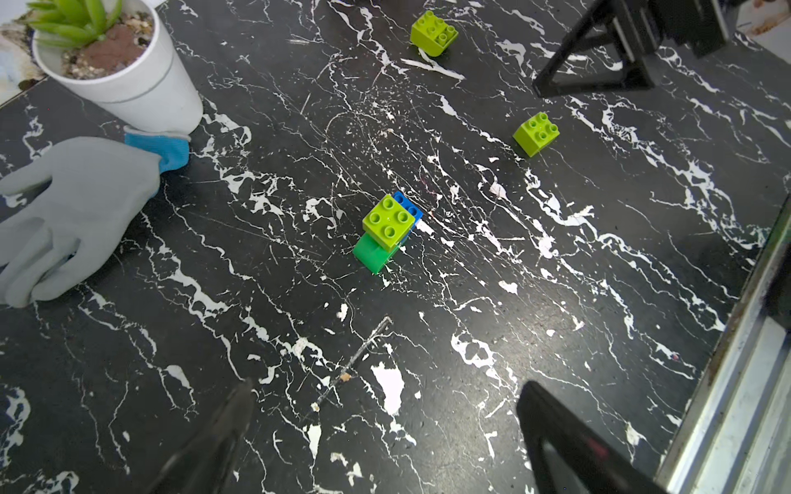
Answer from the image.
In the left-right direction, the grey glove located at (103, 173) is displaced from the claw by 256 mm to the left.
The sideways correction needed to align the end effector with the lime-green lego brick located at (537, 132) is 161 mm to the right.
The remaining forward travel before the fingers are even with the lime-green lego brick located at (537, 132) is 251 mm.
